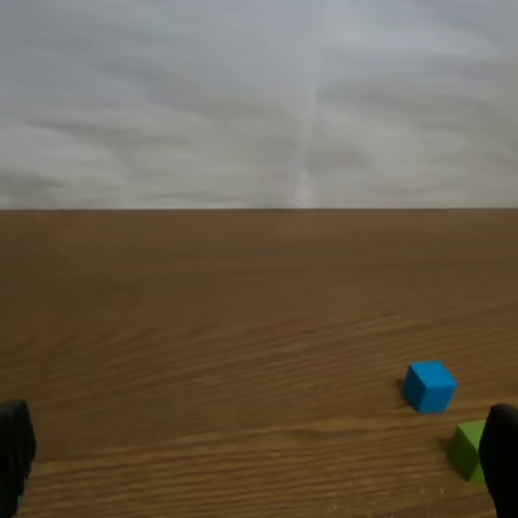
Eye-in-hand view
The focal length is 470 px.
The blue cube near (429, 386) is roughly 38 millimeters across.
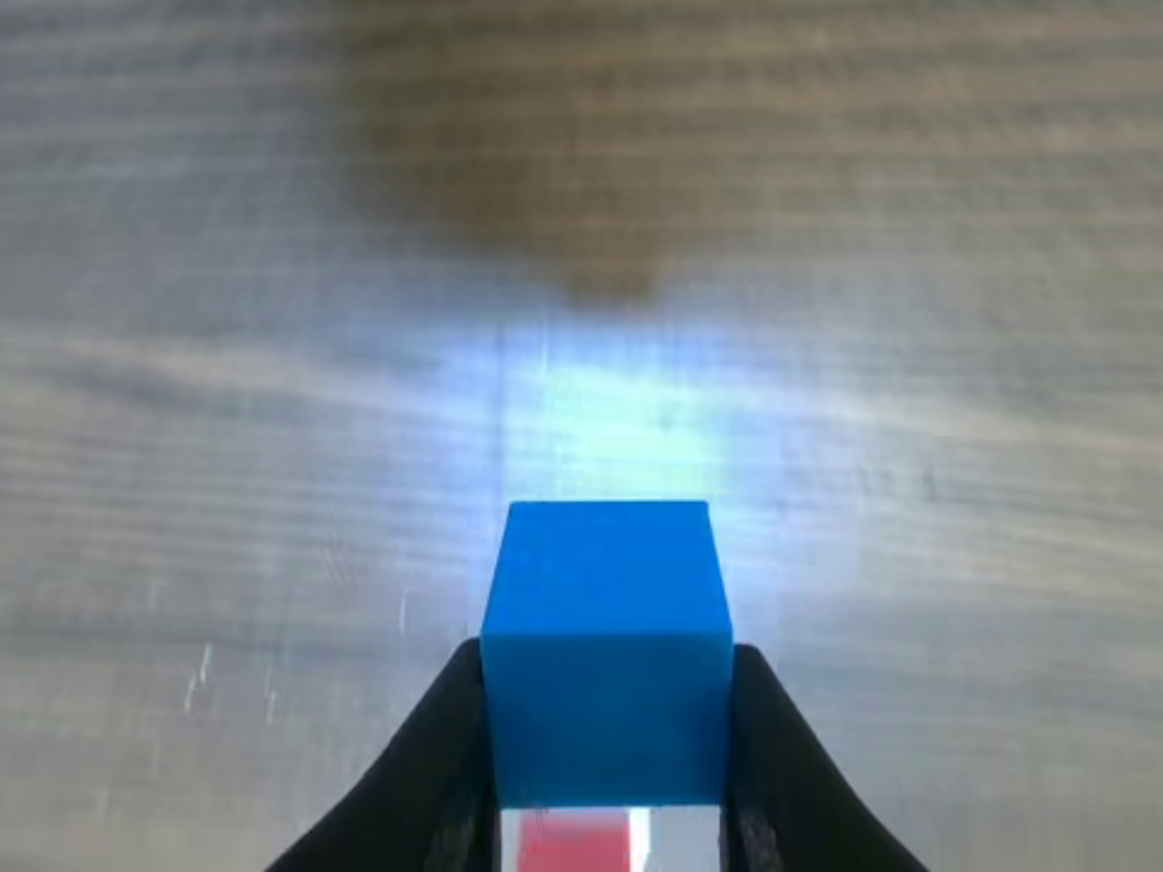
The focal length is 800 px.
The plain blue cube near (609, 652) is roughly 26 millimeters across.
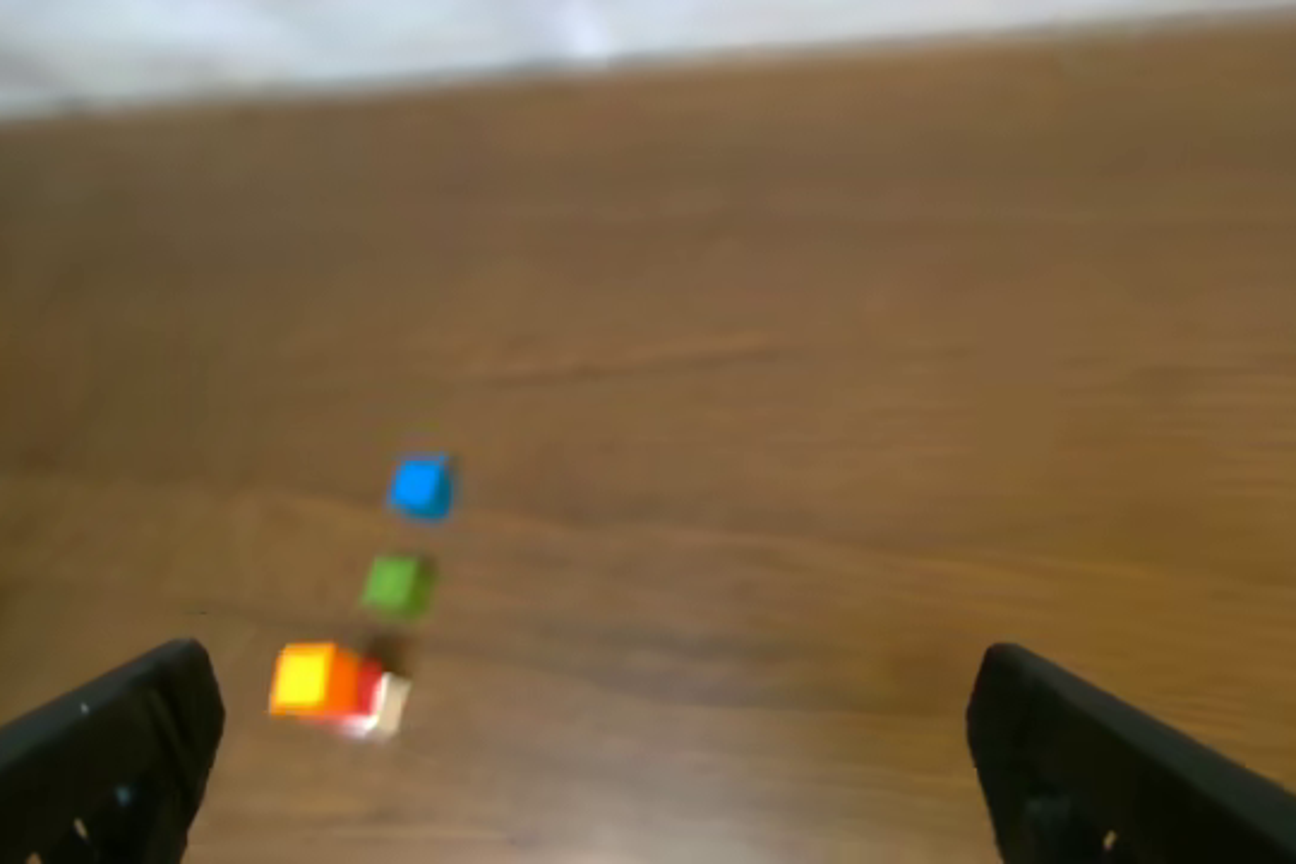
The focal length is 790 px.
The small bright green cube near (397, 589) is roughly 35 millimeters across.
